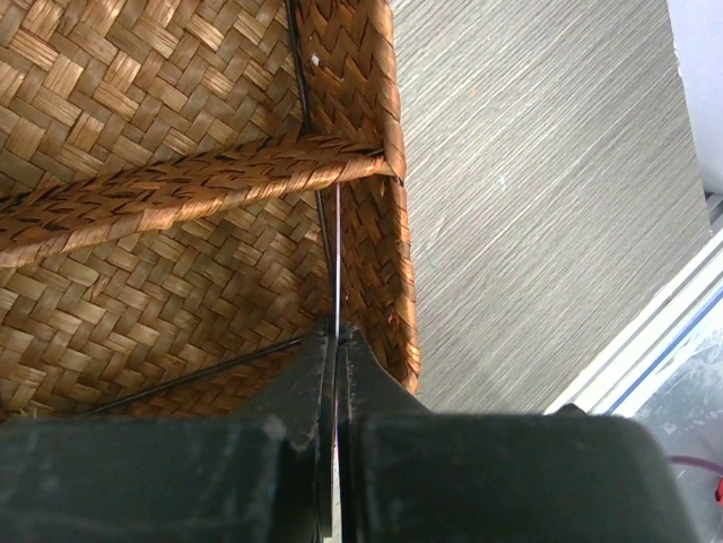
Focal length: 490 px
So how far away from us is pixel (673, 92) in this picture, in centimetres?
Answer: The picture puts pixel (673, 92) at a depth of 31.8 cm.
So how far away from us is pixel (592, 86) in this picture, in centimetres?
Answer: The picture puts pixel (592, 86) at a depth of 28.4 cm.
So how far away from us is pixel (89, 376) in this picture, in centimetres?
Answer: The picture puts pixel (89, 376) at a depth of 20.4 cm.
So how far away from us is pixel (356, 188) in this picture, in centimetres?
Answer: The picture puts pixel (356, 188) at a depth of 18.6 cm.
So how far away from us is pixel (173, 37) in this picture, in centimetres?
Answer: The picture puts pixel (173, 37) at a depth of 17.9 cm.
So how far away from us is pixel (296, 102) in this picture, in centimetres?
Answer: The picture puts pixel (296, 102) at a depth of 20.7 cm.
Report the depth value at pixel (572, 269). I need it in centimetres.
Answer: Pixel (572, 269) has a depth from the camera of 33.1 cm.
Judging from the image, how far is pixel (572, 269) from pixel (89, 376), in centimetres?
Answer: A straight line from pixel (572, 269) to pixel (89, 376) would be 29.0 cm long.
